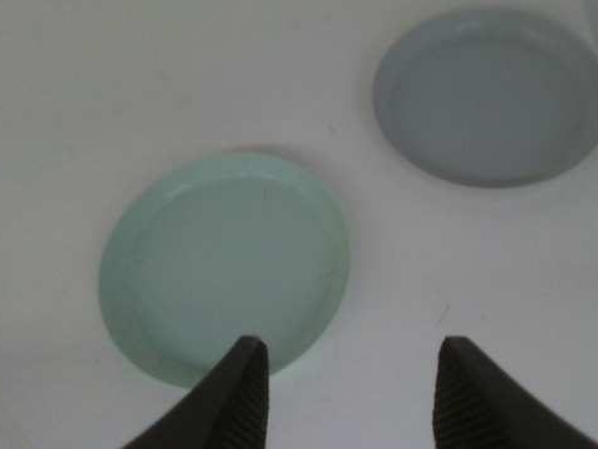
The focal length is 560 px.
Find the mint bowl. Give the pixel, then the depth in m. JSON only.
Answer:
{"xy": [226, 261], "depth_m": 0.430}

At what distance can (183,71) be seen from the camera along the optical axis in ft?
1.707

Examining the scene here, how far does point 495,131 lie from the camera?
1.464ft

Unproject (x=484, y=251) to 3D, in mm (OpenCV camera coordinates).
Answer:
(134, 19, 405)

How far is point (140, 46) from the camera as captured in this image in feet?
1.769

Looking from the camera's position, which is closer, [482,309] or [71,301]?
[482,309]

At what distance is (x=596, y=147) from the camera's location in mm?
427

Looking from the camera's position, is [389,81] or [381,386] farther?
[389,81]

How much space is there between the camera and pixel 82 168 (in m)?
0.481

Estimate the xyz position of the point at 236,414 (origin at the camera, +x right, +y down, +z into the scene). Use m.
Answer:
(-0.010, 0.029, 0.087)

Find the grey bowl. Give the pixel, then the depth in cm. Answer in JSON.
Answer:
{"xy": [490, 92], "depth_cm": 46.2}

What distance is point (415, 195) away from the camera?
0.432m

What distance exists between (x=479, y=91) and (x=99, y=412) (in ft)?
1.245

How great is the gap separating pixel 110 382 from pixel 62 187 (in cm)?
16.9

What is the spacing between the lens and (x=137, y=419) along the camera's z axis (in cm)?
38.8

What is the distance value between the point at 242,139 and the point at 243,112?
2.7cm

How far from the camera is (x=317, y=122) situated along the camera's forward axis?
47.6 cm

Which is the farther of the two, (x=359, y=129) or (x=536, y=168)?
(x=359, y=129)

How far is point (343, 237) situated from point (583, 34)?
0.921 ft
